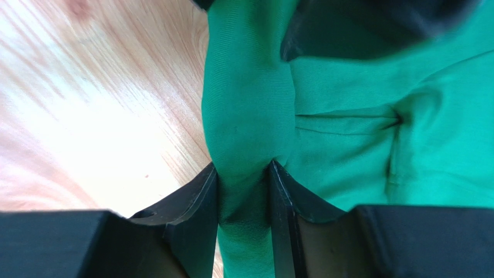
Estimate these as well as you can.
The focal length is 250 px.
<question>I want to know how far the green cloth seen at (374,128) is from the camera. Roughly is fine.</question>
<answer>about 17 centimeters</answer>
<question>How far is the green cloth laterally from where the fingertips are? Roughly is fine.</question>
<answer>9 centimeters to the right</answer>
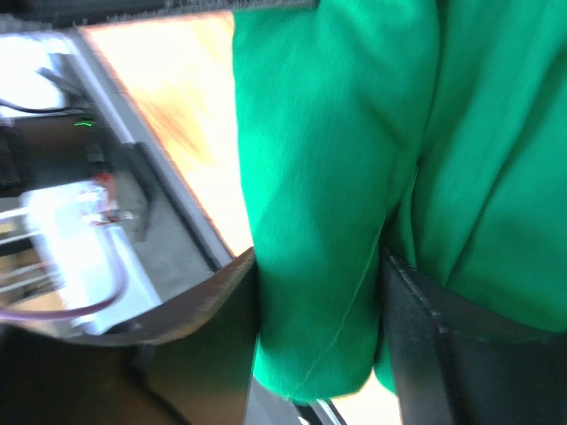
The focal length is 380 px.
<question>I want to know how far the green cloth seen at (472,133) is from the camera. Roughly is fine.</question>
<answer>about 12 centimeters</answer>
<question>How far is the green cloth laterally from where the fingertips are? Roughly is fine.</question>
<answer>5 centimeters to the right</answer>
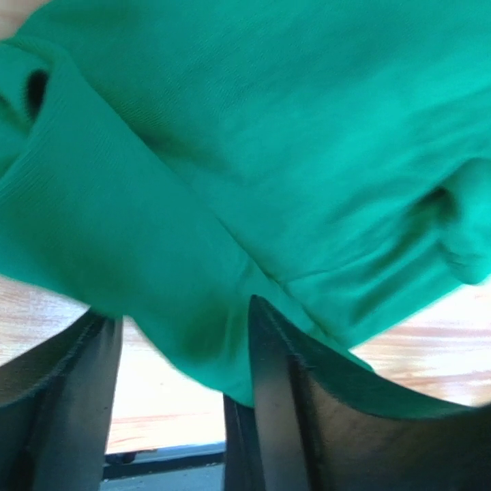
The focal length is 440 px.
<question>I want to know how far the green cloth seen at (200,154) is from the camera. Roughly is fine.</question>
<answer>about 14 centimeters</answer>
